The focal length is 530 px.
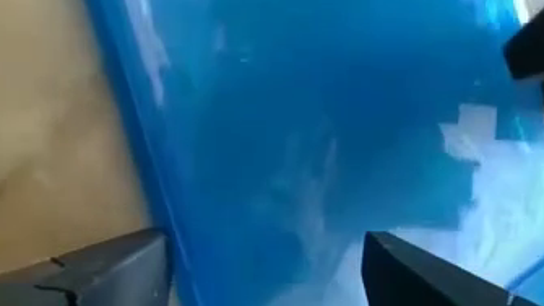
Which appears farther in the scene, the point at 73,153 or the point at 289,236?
the point at 289,236

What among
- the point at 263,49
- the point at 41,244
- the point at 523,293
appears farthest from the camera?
the point at 523,293

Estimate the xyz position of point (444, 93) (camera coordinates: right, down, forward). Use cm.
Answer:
(4.9, -1.7, 15.7)

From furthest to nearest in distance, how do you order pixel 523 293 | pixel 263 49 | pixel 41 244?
pixel 523 293 > pixel 263 49 > pixel 41 244

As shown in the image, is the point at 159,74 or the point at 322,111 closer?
the point at 159,74

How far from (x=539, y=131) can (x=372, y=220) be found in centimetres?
8.5

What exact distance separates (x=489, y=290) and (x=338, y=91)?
0.07 metres

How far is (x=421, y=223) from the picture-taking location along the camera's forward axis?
0.15m

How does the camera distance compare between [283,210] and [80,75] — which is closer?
[80,75]

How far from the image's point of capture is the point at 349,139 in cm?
13.5

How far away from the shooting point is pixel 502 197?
17.3 cm

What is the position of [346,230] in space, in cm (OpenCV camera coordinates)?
(1.8, 1.9, 13.4)

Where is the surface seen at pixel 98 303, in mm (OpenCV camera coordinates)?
(-23, 20, 67)

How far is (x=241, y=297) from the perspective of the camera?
11.5cm

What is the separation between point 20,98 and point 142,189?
0.03 m

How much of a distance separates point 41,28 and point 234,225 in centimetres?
5.7

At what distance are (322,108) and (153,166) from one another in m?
0.05

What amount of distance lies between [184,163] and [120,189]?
1.4cm

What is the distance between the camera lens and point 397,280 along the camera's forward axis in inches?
3.55

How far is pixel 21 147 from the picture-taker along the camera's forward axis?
95 millimetres

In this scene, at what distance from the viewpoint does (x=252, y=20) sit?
120 mm

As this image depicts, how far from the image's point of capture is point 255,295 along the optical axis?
0.12 m

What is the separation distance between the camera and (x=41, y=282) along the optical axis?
2.59 inches
